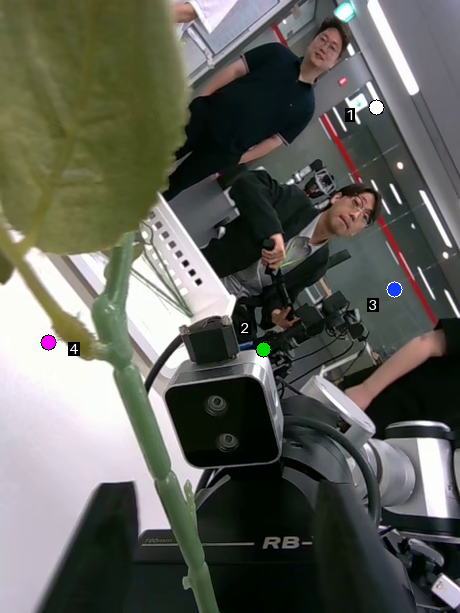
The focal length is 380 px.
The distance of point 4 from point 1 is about 5.48 m.
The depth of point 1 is 4.80 m.
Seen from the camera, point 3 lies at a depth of 4.97 m.
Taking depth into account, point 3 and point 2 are 4.37 m apart.
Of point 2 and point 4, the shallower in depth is point 4.
